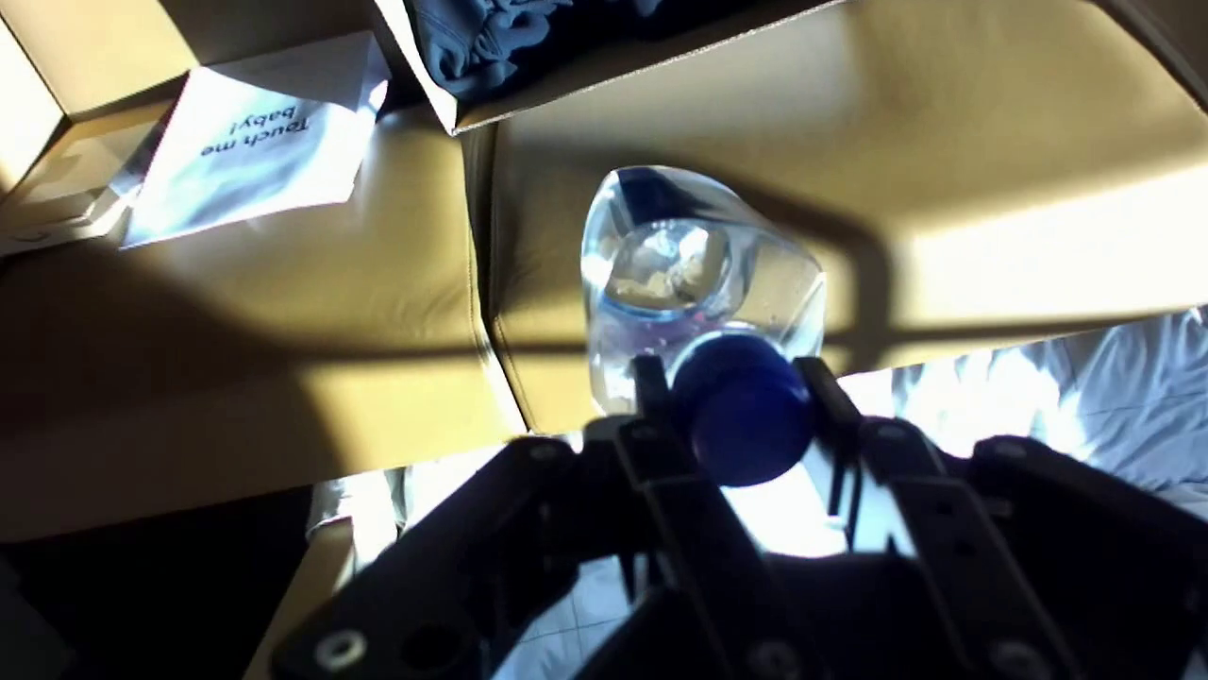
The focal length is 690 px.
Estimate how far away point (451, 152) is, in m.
0.71
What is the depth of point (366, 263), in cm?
63.3
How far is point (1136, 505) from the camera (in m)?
0.10
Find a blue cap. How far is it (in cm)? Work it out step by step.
Location: (740, 395)
Endpoints: (699, 345), (784, 471)
Size in the image = √((784 - 699)² + (471 - 345)²) = 152 px
Physical size ≈ 3.3 cm
Depth = focal length · physical size / size in the image = 690 · 3.3 / 152 = 15.0 cm
